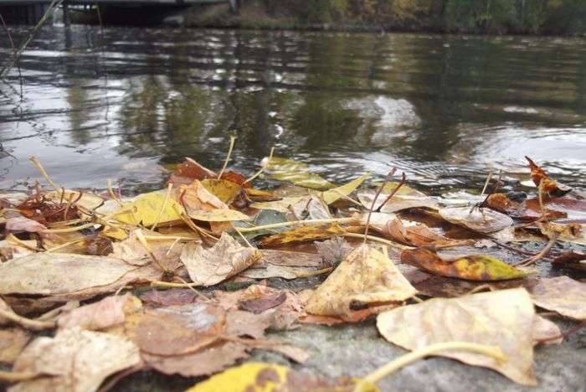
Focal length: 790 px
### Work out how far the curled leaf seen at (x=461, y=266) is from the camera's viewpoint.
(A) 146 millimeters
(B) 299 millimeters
B

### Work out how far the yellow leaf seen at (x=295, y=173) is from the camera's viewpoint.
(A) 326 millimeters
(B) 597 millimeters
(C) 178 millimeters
B

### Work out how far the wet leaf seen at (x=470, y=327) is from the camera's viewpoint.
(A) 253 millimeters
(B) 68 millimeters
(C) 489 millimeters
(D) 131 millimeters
A

